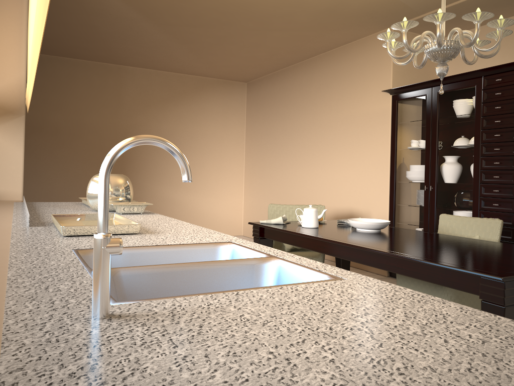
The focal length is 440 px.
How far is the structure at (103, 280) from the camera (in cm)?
61.2
